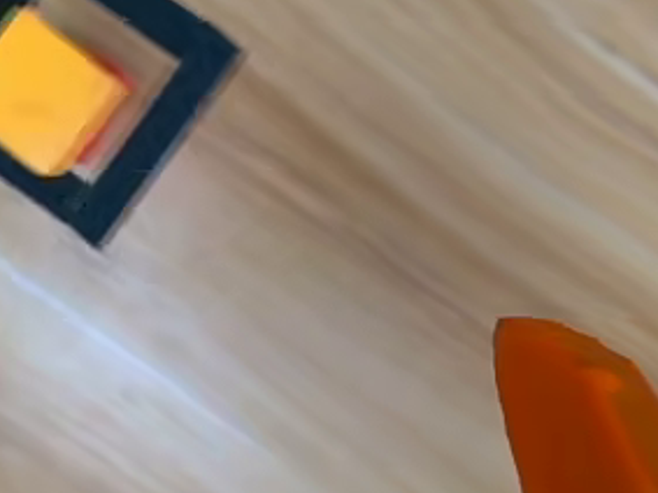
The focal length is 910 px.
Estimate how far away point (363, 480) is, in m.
0.39
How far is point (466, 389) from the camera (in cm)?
38.7
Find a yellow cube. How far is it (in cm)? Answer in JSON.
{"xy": [40, 94], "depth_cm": 30.2}
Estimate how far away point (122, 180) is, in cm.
38.2
